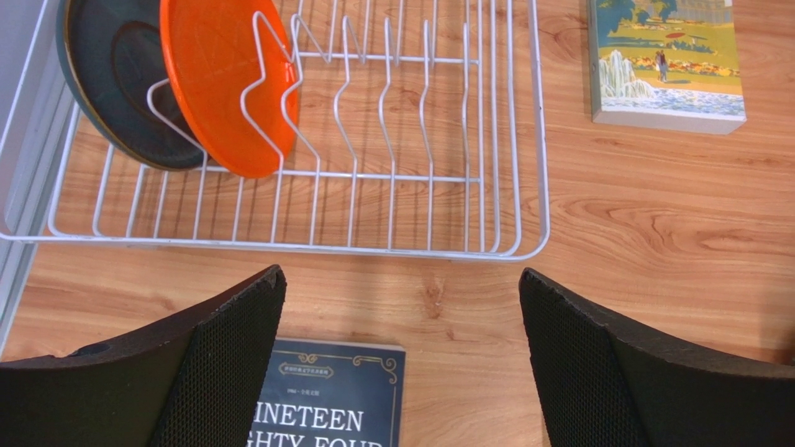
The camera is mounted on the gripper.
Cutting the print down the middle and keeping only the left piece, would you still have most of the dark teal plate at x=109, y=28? yes
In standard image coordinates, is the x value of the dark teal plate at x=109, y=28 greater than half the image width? no
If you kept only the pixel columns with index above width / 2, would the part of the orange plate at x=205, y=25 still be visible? no
